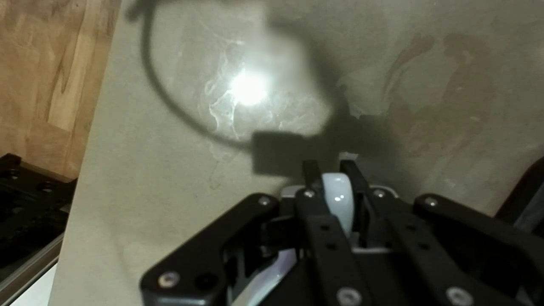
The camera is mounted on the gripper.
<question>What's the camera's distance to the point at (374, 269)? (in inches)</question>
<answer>Depth: 3.5 in.</answer>
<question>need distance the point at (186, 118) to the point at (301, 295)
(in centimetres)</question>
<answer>Roughly 14.1 cm in a straight line.</answer>
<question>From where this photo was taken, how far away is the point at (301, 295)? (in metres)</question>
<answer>0.081 m.</answer>
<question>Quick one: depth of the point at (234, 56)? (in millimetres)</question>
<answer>Its depth is about 180 mm.</answer>
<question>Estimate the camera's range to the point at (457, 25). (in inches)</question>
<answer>6.6 in, roughly.</answer>
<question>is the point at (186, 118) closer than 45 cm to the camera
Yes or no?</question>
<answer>Yes</answer>
